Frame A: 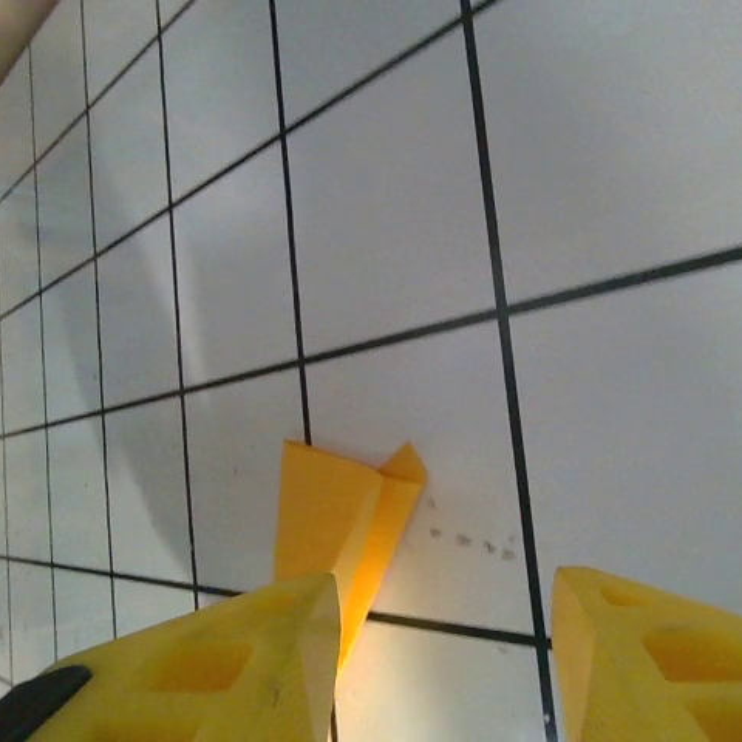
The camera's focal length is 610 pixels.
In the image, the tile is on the right.
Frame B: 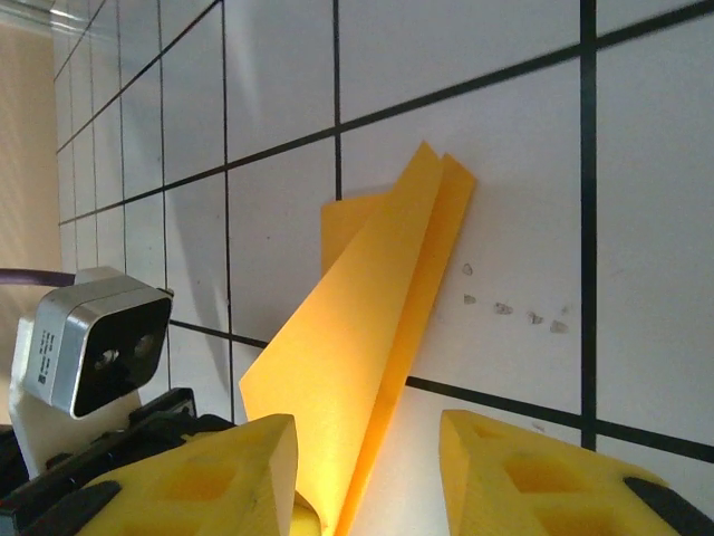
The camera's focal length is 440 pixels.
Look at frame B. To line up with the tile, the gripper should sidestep right.
